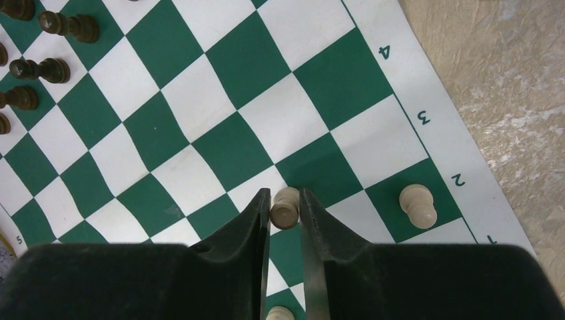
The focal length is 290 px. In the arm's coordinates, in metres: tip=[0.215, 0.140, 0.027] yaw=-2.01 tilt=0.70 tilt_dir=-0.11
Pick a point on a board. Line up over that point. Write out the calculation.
Board: pixel (230, 97)
Where the gripper would land: (284, 194)
Gap right in the image ≈ -0.036 m
Gap up in the image ≈ 0.049 m
Image right, in the arm's axes = (cos(yaw), sin(yaw)) = (cos(-2.01), sin(-2.01)) = (-0.425, -0.905)
Image up, in the arm's axes = (-sin(yaw), cos(yaw)) = (0.905, -0.425)
Move = gap right * image right + gap up * image up = -0.036 * (-0.425, -0.905) + 0.049 * (0.905, -0.425) = (0.060, 0.012) m
Target = tip + move = (0.215, 0.140) + (0.060, 0.012) = (0.275, 0.152) m
Length of the move = sqrt(0.060^2 + 0.012^2) = 0.061 m
Lined up to begin with (within 0.02 m)? 0.061 >= 0.02, so no
